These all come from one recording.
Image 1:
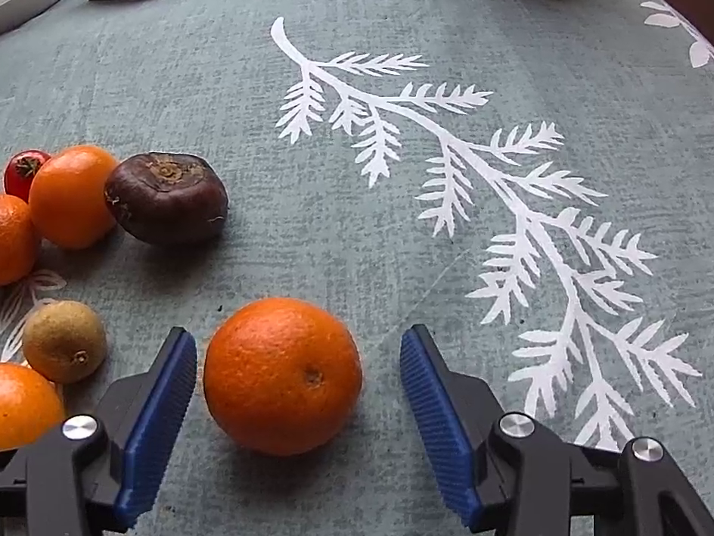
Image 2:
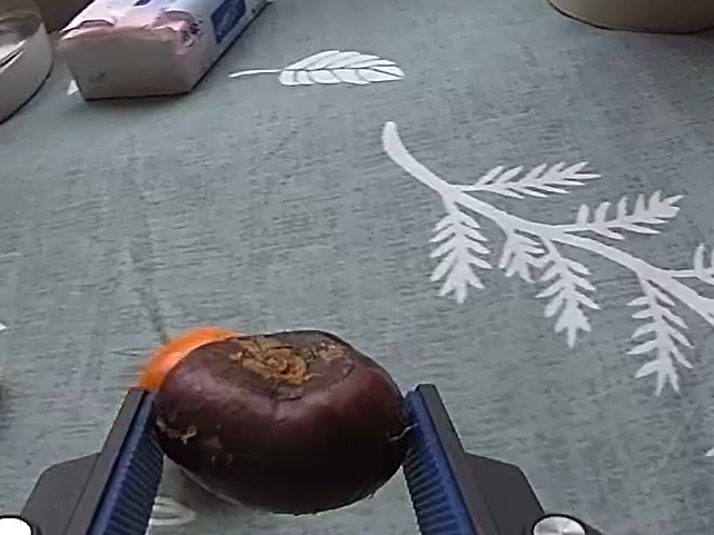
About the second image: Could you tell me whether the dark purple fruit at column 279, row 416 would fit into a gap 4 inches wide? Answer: Yes
